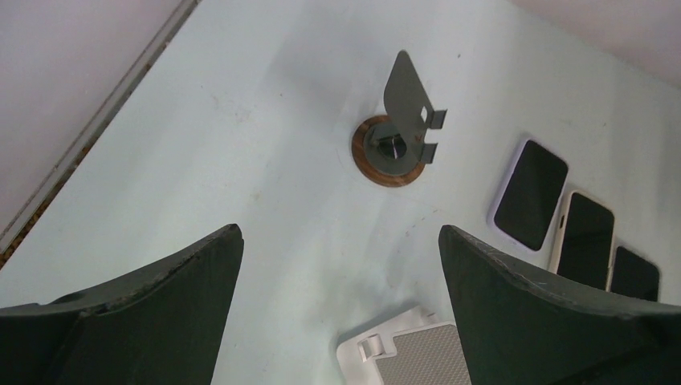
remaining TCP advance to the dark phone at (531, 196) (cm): 19.1
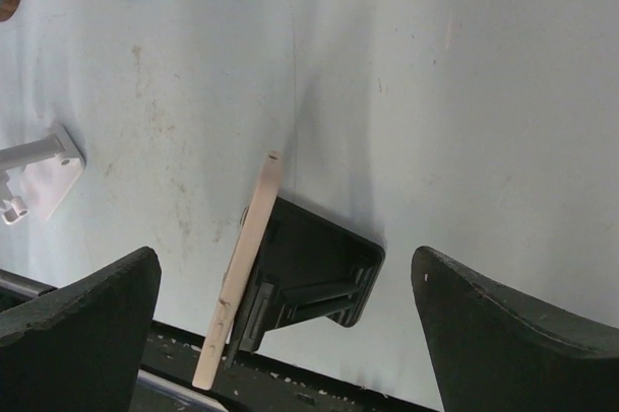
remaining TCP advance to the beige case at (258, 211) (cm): 6.5
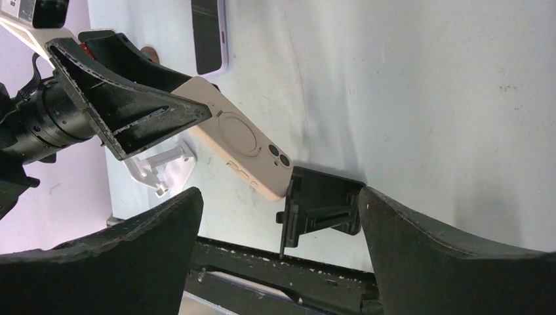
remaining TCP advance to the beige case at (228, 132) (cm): 11.6
